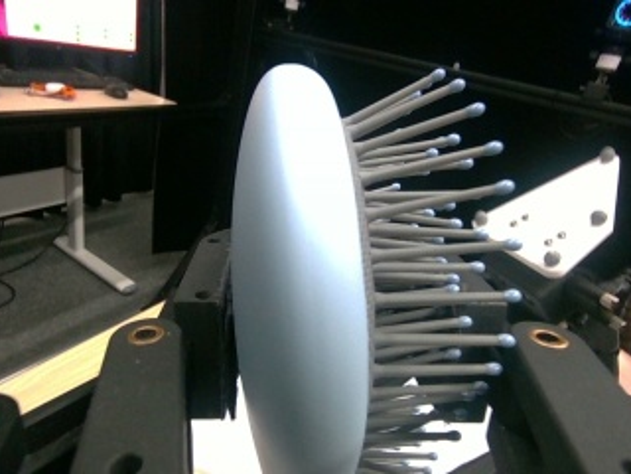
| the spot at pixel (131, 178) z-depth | 2.27 metres. |
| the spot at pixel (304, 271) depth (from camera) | 0.06 metres. |
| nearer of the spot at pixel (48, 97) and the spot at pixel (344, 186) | The spot at pixel (344, 186). |
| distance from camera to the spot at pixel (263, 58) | 1.41 metres. |
